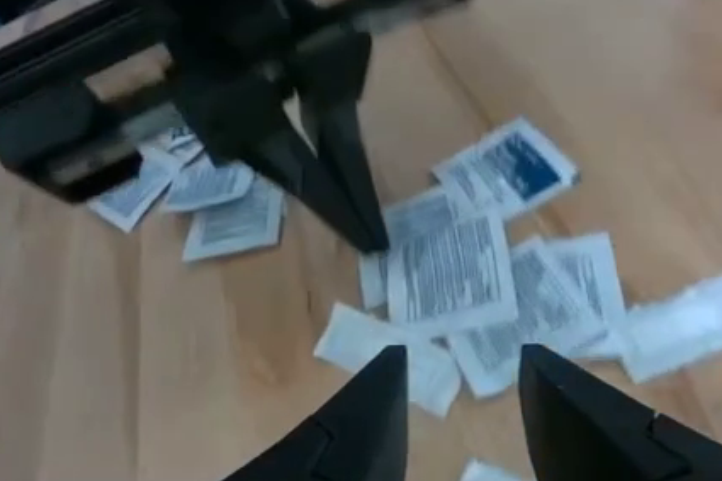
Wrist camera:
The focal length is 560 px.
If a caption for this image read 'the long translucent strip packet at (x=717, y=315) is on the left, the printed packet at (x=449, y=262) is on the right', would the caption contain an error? Yes
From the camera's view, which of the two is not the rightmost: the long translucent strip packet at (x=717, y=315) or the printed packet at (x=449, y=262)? The printed packet
